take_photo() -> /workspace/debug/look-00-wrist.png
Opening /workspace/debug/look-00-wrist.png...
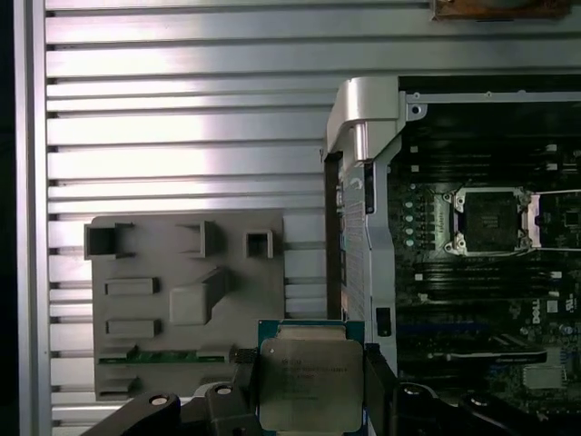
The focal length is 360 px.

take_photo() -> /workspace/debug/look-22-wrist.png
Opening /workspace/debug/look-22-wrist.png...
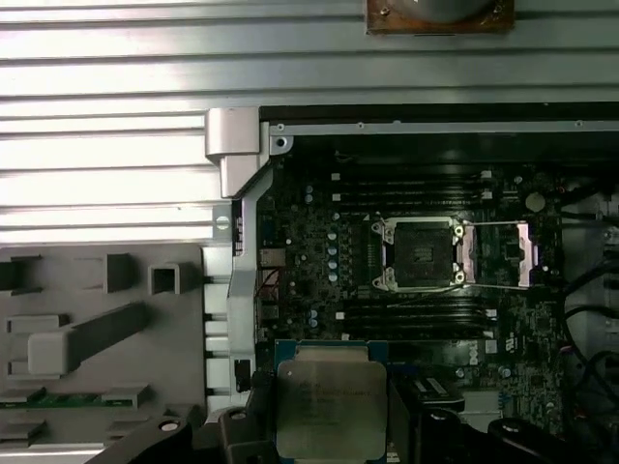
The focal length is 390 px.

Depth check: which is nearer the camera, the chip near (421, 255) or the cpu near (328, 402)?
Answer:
The cpu
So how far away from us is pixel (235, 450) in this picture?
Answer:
92 mm
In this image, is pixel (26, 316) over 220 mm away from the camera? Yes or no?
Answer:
Yes
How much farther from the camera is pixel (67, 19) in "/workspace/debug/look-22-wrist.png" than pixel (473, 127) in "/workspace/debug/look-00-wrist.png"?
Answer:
73 mm
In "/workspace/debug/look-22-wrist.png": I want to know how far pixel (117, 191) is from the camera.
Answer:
411 mm
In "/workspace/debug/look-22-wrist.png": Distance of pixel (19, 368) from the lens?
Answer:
391 mm
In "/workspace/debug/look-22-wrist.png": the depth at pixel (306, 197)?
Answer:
381 mm
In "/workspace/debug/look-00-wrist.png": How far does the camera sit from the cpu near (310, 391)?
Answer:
148 mm
